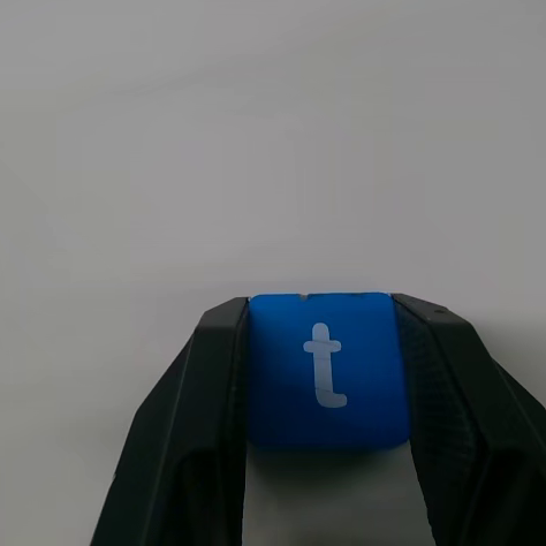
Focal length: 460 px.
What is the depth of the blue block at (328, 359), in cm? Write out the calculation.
Physical span: about 3.0 cm
Opposite edges: (328, 294), (328, 448)
Span in the image = 448 - 294 = 154 px
Distance from the camera = focal length * physical span / span in the image = 460 * 3.0 / 154 = 9.0 cm
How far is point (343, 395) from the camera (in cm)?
8.6
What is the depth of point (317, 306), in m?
0.09
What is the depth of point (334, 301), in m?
0.09
